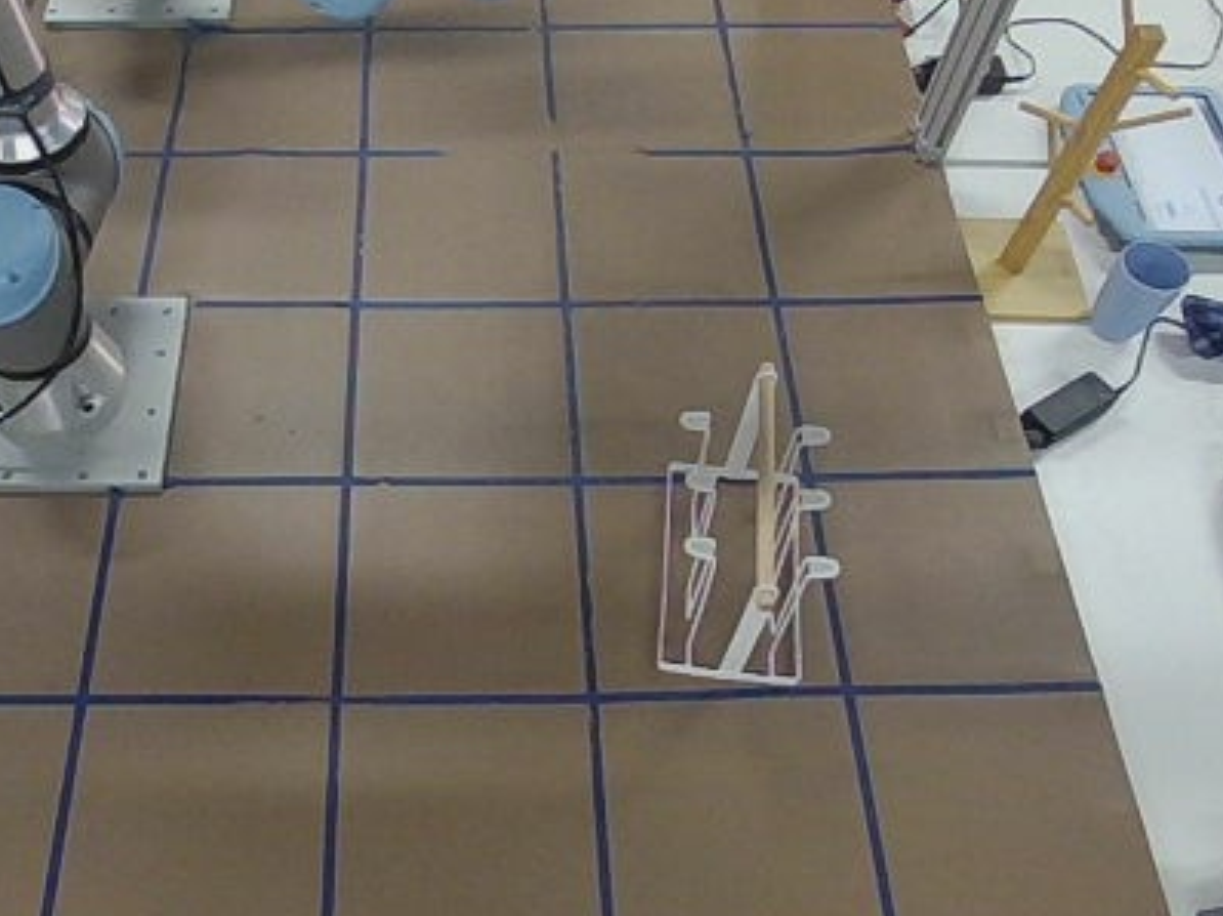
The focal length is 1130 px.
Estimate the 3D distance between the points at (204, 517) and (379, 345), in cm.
28.2
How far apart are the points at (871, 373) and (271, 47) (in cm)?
89.2
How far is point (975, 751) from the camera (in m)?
1.030
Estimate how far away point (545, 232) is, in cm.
134.8
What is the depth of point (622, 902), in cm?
97.1
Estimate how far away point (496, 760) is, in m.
1.034
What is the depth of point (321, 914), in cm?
96.8
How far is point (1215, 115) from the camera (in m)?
1.532
